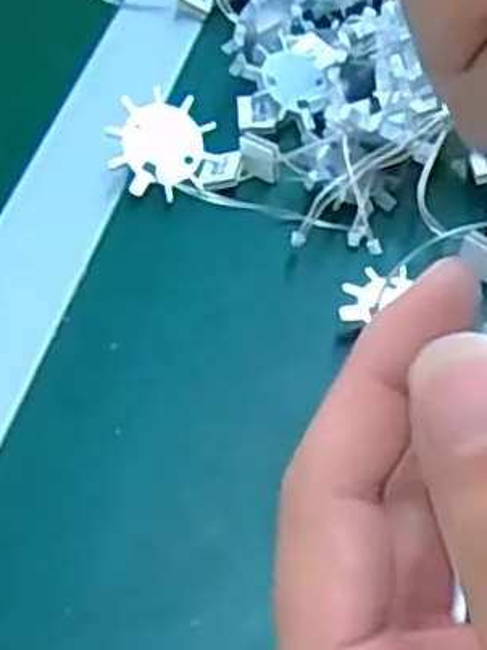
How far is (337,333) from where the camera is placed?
1.038ft

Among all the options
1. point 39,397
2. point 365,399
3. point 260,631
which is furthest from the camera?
point 39,397

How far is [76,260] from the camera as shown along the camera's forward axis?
0.34m

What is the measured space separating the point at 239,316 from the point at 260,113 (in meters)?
0.10

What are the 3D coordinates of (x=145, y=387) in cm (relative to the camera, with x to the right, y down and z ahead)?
(-3.2, 2.1, 30.5)

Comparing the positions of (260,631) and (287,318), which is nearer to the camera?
(260,631)

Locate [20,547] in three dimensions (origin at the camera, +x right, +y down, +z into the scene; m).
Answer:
(-0.064, 0.064, 0.262)

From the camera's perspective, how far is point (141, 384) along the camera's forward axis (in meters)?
0.30

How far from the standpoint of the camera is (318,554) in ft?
0.50

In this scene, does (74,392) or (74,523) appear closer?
(74,523)

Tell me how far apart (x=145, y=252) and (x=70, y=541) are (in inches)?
4.53

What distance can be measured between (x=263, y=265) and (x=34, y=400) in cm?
9.5

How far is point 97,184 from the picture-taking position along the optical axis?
35.8cm

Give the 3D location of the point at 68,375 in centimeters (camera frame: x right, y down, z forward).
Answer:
(-5.7, 1.7, 30.5)

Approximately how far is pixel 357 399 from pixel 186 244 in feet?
0.63

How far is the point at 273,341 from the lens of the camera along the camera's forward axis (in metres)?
0.32

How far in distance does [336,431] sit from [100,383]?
161 mm

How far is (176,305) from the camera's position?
32.7 centimetres

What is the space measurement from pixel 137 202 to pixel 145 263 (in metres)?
0.03

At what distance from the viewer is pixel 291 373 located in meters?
0.31

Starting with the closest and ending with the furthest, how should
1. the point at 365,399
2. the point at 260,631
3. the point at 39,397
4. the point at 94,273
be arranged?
the point at 365,399 < the point at 260,631 < the point at 39,397 < the point at 94,273

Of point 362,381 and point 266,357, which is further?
point 266,357

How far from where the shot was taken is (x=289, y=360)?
0.31m
